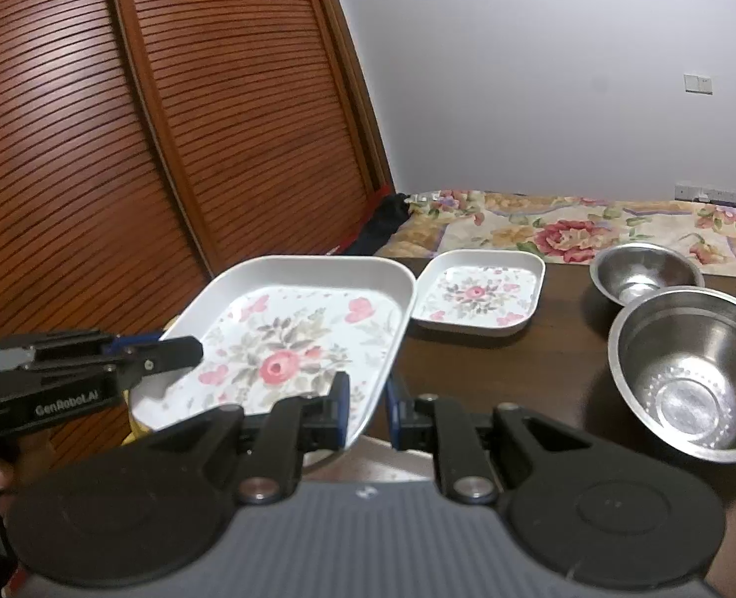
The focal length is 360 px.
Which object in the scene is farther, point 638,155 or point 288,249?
point 638,155

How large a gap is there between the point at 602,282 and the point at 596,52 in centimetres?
173.1

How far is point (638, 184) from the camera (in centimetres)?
146.9

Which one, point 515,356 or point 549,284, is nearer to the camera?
point 515,356

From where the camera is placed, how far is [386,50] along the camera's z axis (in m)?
1.793

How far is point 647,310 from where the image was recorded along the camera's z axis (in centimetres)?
23.1

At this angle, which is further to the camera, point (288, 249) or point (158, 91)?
point (288, 249)

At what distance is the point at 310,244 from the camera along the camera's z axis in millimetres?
1079

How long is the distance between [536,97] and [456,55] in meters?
0.484

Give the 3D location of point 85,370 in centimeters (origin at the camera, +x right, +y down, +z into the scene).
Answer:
(-12.6, 3.2, 12.5)

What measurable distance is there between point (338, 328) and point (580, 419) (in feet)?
0.657

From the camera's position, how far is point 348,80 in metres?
1.091

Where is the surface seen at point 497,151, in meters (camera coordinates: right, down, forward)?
(0.724, -0.824, 1.848)

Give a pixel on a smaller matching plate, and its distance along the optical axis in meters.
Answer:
(480, 291), 0.402 meters

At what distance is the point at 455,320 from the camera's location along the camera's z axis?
37.4 cm

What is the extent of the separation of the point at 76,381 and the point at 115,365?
0.025 meters

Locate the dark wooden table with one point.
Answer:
[515, 366]

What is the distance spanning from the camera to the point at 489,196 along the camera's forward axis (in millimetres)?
1288

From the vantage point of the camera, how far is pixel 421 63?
5.748 feet
